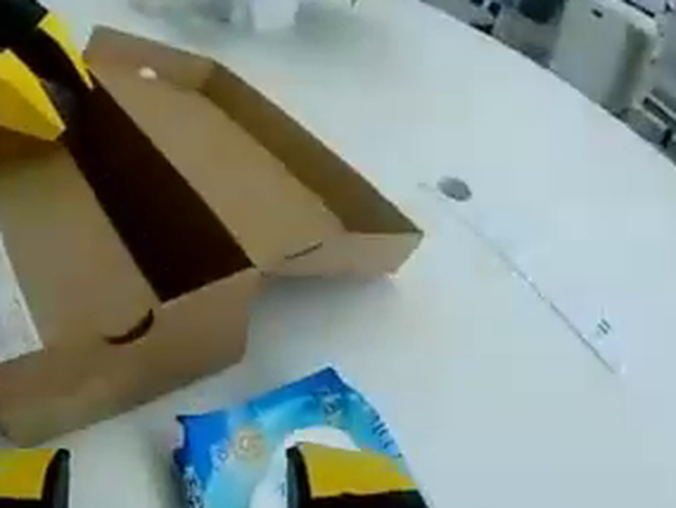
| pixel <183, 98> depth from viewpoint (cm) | 46.2 |
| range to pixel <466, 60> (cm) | 85.0 |
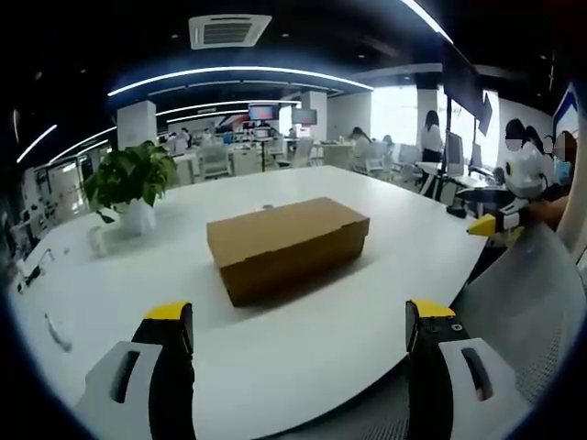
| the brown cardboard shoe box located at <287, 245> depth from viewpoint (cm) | 29.7 |
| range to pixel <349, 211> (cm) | 41.0 |
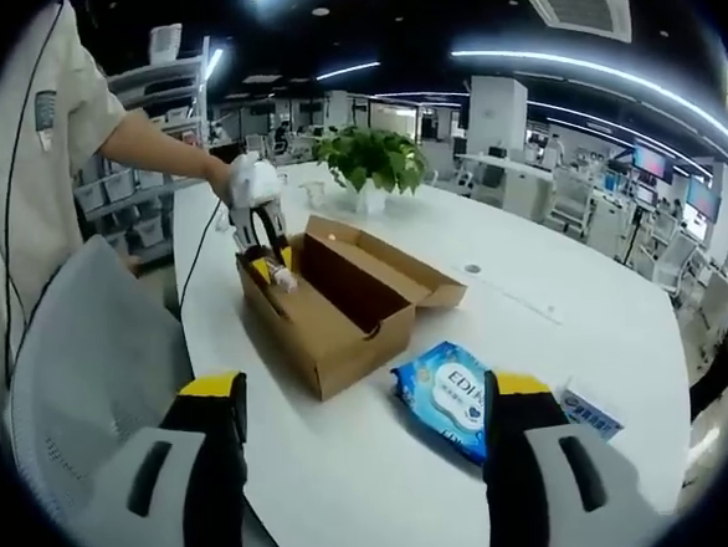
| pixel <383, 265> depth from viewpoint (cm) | 56.1 |
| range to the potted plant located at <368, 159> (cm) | 75.4 |
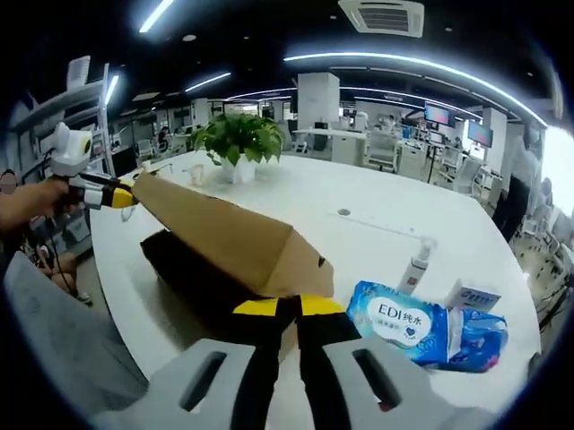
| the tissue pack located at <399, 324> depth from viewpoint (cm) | 19.1 |
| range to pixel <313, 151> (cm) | 436.0 |
